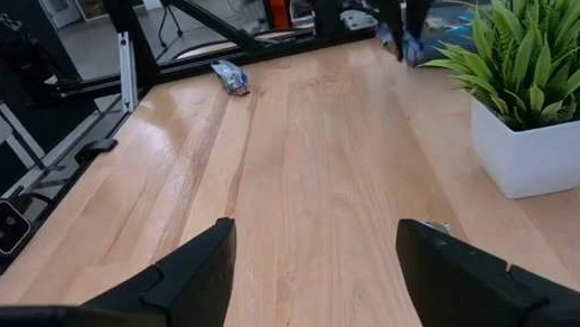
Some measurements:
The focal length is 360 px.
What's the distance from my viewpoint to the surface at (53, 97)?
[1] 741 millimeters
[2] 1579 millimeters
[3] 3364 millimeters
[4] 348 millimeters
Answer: 1
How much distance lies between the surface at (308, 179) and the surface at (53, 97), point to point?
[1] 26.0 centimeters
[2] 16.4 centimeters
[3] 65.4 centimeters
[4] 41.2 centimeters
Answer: 3
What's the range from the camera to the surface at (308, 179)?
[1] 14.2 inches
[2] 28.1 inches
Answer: 1
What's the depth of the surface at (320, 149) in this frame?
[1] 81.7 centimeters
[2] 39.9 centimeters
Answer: 2
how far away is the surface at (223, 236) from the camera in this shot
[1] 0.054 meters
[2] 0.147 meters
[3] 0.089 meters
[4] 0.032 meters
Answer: 3
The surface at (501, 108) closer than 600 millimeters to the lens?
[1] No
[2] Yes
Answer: 2
